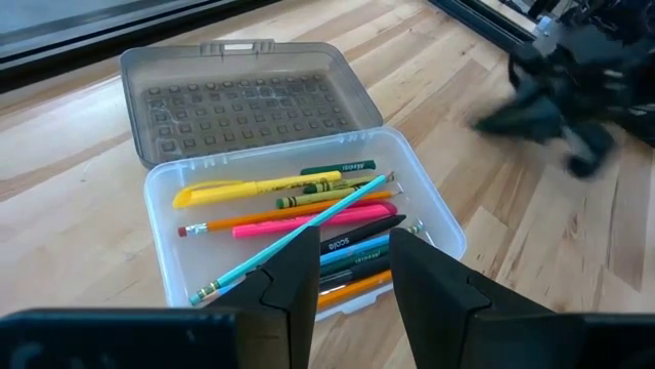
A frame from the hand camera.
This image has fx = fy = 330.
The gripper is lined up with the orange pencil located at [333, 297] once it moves 0.008 m left and 0.107 m down.
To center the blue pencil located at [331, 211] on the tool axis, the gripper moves 0.009 m left and 0.057 m down.
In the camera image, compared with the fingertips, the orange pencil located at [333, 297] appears lower.
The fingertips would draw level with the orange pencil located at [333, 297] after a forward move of 0.108 m.
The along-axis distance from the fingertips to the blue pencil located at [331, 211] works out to 0.155 m.
